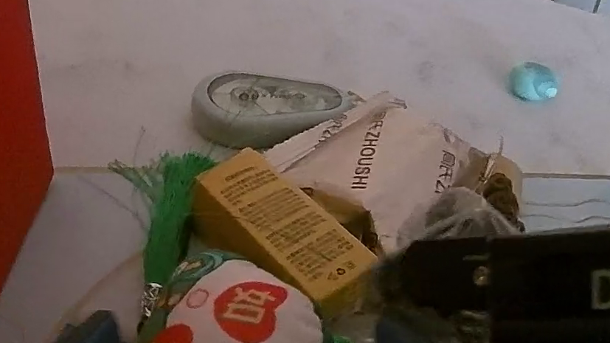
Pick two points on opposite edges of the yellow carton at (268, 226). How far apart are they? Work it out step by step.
True size ≈ 6.8 cm
Endpoints: (203, 174), (359, 298)
Size in the image = √((359 − 203)² + (298 − 174)²) = 199 px
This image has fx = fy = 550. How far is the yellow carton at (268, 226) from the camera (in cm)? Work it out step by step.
Depth = focal length × true size / size in the image = 550 × 6.8 / 199 = 18.8 cm
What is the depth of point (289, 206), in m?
0.18
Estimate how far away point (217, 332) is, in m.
0.12
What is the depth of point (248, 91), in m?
0.26
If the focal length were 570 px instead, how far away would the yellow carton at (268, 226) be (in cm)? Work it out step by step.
Depth = focal length × true size / size in the image = 570 × 6.8 / 199 = 19.5 cm
